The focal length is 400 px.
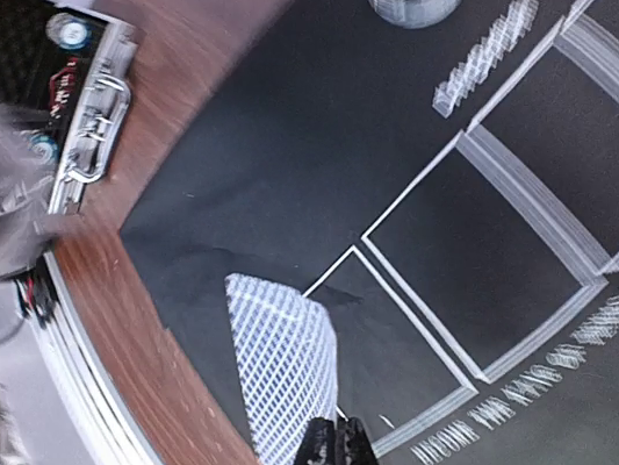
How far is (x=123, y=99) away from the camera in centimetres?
32.0

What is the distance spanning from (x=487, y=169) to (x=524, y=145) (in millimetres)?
21

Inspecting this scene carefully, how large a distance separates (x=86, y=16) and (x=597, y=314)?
0.522m

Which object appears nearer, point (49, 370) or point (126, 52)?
point (126, 52)

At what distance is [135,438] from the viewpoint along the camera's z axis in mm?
323

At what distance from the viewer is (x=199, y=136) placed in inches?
10.33

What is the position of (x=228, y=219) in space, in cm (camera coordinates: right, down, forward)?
(-5.2, -0.8, 24.9)

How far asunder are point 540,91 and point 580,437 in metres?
0.168

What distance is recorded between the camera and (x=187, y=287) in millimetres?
261

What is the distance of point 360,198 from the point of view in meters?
0.204

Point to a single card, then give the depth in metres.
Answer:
[282, 366], 0.107 metres

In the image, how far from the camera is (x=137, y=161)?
1.035ft

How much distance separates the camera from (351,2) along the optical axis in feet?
0.678

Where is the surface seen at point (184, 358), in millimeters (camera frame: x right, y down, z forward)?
(-96, 96, 280)

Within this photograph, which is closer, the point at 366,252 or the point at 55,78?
the point at 366,252

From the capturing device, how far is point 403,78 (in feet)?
0.630

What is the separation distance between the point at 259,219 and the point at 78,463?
17.59 inches

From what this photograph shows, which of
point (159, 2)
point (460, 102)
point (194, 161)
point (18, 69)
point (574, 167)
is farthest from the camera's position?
point (18, 69)
